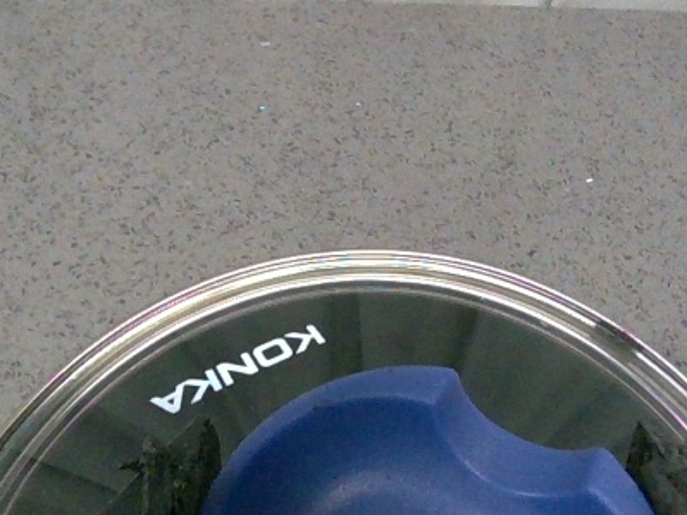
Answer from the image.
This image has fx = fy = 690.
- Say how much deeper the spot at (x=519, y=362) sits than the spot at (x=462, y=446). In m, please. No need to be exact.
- 0.07 m
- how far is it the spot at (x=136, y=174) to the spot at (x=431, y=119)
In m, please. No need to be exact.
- 0.14 m
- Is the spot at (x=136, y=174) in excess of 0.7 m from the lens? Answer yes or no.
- no
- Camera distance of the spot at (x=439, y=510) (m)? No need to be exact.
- 0.09 m
